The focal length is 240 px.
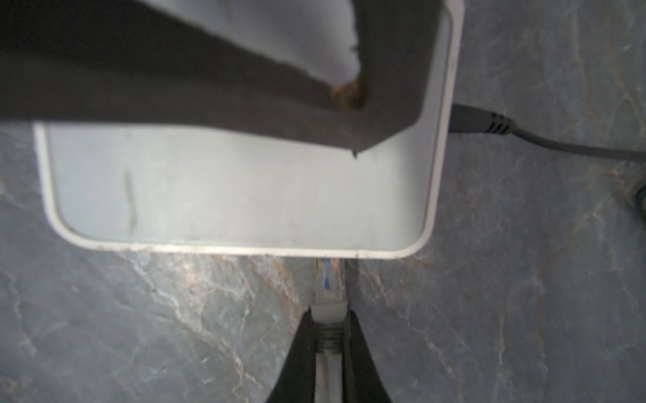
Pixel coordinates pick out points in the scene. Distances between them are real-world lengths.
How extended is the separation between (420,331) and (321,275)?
0.055m

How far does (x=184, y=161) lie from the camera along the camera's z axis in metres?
0.062

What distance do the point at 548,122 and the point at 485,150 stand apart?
27mm

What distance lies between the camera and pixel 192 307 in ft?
0.306

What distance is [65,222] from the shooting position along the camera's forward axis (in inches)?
3.03

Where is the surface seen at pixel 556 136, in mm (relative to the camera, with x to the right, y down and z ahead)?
(92, -24, 90)

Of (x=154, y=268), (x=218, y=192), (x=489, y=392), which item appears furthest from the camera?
(x=489, y=392)

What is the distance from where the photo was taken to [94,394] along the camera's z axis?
3.86 inches

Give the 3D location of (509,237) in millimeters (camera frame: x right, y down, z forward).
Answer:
(78, 14, 98)

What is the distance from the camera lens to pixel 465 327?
0.106m

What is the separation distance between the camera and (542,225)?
98 mm

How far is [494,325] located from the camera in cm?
10.7

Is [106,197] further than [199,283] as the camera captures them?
No

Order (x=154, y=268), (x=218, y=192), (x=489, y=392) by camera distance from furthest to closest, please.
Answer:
(x=489, y=392)
(x=154, y=268)
(x=218, y=192)

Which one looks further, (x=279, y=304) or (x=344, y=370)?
(x=279, y=304)

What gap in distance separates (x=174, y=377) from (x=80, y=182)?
3.07 inches

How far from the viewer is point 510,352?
11.1 centimetres

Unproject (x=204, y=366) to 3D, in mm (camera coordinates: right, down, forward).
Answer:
(-48, 63, 99)

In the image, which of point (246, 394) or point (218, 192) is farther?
point (246, 394)

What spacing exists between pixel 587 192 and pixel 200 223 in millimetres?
149

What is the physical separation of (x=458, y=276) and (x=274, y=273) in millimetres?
76

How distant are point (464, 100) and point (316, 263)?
7.8cm

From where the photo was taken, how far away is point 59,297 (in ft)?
0.290
